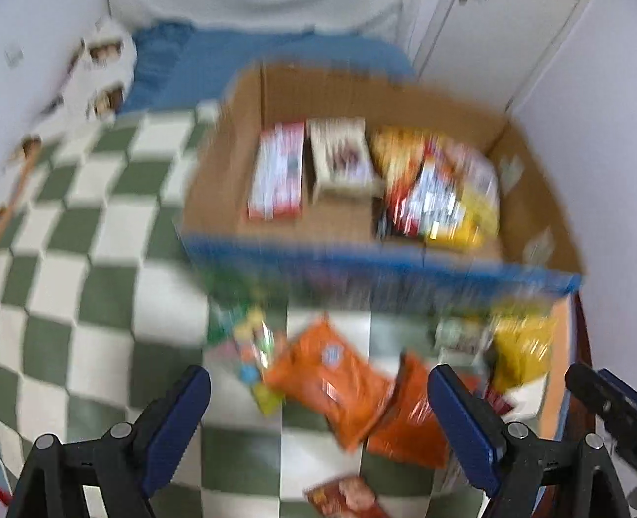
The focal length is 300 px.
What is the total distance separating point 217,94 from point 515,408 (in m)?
1.10

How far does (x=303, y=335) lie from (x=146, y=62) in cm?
128.9

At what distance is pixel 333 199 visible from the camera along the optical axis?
1.055 ft

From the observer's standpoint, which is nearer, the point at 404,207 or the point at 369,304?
the point at 369,304

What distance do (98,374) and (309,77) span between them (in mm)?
384

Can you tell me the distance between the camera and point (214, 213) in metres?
0.23

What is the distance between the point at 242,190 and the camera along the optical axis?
0.30 m

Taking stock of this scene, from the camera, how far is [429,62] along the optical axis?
56.64 inches

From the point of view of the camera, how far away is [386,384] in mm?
250

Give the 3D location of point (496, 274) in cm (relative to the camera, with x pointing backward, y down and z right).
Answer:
(-17.7, 0.8, 11.8)

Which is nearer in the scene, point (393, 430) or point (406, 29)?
point (393, 430)

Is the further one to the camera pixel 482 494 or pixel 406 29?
pixel 406 29

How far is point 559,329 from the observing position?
0.28m

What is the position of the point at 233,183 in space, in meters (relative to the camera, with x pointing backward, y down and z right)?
(-0.276, -0.072, -0.080)

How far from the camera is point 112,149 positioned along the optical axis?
32.4cm

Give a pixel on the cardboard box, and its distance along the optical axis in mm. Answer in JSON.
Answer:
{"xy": [532, 205], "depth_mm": 275}

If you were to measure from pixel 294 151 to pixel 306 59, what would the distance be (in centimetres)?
97.5

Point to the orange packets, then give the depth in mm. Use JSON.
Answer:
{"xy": [332, 382], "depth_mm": 237}

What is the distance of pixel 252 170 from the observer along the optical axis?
1.074 feet

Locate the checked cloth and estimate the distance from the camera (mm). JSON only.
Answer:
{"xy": [84, 263], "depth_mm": 261}
